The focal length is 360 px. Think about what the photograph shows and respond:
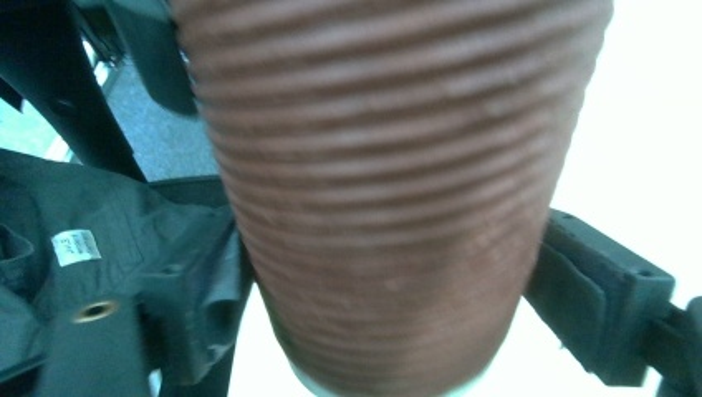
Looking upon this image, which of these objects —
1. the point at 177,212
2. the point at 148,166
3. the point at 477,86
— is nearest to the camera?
the point at 477,86

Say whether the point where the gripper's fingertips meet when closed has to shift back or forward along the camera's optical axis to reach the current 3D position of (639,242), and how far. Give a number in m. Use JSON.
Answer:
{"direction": "forward", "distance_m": 0.075}

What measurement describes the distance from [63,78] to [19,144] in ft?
3.15

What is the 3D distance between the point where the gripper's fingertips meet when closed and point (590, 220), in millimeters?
148

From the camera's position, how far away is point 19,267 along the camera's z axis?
0.832ft

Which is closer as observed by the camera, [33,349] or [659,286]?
[659,286]

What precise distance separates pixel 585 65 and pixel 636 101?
24.5 centimetres

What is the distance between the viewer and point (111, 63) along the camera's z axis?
1.16 m

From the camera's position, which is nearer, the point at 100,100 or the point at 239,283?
the point at 239,283

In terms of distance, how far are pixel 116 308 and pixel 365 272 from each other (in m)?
0.04

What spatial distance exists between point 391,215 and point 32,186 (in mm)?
405

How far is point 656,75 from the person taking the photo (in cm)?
24.9

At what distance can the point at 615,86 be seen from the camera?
246 mm

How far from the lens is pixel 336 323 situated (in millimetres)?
67

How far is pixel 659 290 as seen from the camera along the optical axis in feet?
0.21

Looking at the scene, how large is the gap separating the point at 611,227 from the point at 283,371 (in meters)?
0.18

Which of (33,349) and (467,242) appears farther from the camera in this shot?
(33,349)

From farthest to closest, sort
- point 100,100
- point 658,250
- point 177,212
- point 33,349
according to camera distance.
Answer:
point 100,100 → point 177,212 → point 33,349 → point 658,250

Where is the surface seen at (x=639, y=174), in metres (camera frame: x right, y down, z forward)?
(0.169, -0.014, 0.209)

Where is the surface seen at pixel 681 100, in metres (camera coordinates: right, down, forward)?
(0.218, -0.065, 0.236)

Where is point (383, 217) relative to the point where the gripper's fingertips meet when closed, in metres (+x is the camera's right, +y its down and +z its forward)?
(-0.004, -0.004, -0.057)

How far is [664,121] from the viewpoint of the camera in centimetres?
22.8

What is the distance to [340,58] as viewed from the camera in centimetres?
4.4

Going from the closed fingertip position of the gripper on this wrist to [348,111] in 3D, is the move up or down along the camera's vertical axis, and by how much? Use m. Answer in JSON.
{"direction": "up", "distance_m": 0.018}

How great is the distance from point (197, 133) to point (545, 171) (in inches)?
43.09

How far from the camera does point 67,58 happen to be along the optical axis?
12.76 inches

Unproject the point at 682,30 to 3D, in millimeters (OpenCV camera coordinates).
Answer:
(250, -126, 270)
